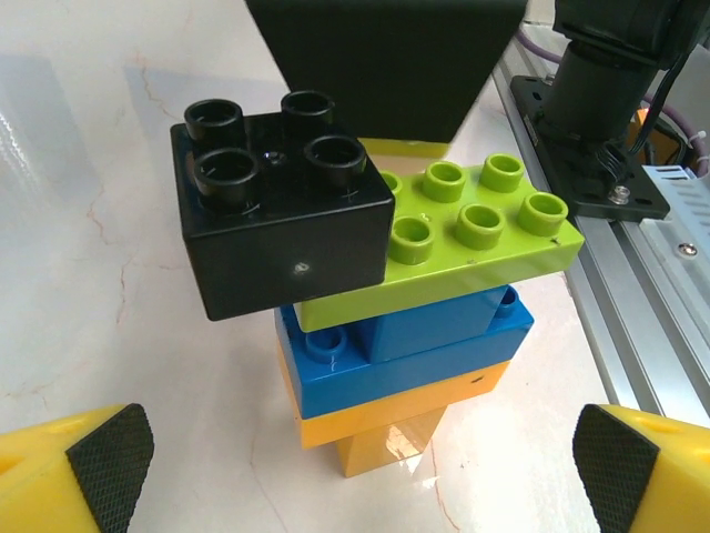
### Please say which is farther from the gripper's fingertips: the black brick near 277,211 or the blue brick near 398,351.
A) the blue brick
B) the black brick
B)

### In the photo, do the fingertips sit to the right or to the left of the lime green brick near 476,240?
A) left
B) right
A)

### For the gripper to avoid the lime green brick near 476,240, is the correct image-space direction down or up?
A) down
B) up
A)

